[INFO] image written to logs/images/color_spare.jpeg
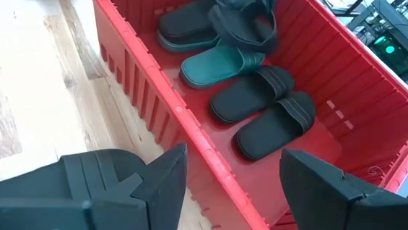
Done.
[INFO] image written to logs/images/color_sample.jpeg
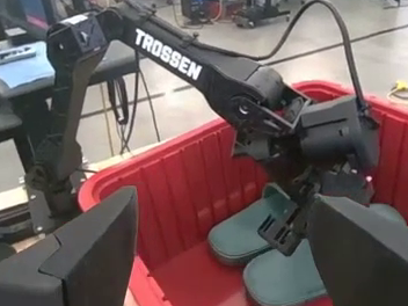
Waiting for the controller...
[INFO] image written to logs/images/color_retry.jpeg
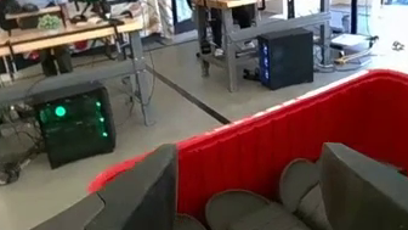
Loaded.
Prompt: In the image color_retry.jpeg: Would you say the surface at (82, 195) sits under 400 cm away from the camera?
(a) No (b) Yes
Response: b

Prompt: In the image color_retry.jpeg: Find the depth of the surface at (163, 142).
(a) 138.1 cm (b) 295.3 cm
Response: b

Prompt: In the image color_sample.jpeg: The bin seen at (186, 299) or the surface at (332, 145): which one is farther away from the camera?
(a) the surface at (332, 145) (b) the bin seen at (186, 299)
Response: b

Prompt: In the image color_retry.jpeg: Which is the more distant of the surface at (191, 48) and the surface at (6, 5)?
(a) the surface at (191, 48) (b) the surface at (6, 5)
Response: a

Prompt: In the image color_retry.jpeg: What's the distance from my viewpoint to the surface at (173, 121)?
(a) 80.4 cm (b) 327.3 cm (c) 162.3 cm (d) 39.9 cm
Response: b

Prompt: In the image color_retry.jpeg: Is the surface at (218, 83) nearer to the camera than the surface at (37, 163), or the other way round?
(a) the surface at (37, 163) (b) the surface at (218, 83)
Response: a

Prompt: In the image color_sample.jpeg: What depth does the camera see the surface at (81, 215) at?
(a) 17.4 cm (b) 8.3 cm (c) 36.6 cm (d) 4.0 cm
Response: b

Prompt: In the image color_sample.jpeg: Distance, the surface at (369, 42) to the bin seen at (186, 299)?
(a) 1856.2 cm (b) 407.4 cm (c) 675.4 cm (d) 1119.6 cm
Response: b

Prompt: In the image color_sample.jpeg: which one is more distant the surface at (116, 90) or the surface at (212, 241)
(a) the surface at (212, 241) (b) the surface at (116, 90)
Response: b

